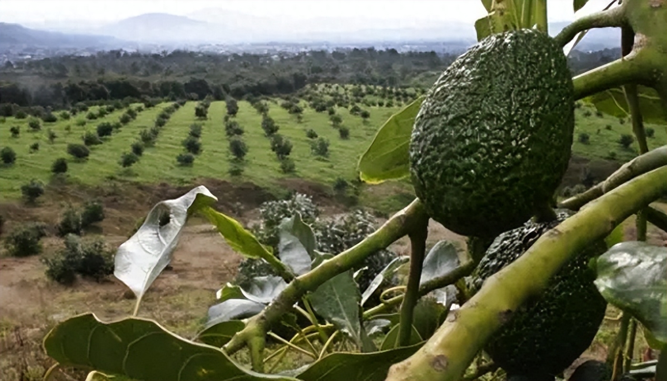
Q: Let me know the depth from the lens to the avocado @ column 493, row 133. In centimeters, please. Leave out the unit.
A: 46.9
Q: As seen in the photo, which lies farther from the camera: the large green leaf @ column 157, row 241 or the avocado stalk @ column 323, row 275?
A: large green leaf
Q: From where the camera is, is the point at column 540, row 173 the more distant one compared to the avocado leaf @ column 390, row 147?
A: No.
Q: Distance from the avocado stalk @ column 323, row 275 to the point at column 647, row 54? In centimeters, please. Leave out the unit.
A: 18.8
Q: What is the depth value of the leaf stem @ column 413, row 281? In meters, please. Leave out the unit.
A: 0.511
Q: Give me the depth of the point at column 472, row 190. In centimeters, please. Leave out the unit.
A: 46.4
